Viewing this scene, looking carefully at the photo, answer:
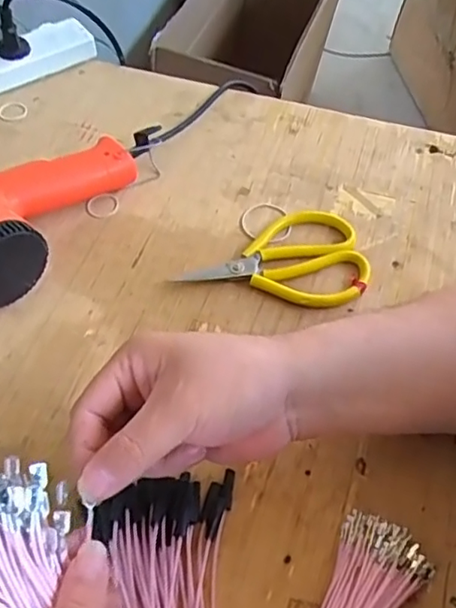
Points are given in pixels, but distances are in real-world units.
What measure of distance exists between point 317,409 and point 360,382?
3.0 cm

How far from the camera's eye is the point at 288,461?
15.96 inches

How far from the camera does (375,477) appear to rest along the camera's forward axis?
1.314 feet

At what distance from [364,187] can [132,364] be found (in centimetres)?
32.5

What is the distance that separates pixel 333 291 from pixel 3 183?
0.285m

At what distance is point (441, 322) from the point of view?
14.54 inches

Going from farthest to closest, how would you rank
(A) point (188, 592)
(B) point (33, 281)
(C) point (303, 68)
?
(C) point (303, 68)
(B) point (33, 281)
(A) point (188, 592)

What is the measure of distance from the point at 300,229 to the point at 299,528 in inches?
10.03

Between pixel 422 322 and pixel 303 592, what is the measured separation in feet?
0.586

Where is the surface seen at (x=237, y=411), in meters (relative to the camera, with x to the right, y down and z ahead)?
(0.005, 0.055, 0.307)

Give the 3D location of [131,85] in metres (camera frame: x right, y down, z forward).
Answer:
(-0.104, -0.236, 0.627)

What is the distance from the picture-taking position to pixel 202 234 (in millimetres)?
514

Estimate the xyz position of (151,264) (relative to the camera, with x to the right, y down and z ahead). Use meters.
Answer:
(-0.065, -0.034, 0.497)

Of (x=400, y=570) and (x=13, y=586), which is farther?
(x=400, y=570)

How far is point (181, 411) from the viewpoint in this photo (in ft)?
0.979

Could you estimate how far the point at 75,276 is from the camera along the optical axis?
1.595ft

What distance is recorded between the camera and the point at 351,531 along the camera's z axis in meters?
0.367

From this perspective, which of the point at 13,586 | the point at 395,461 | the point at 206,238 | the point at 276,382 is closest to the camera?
the point at 13,586

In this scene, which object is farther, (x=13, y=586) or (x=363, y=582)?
(x=363, y=582)

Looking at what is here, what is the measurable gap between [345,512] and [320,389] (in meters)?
0.105

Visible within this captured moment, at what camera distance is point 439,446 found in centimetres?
41.2

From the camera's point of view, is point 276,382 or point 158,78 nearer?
point 276,382

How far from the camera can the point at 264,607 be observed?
35.7 cm
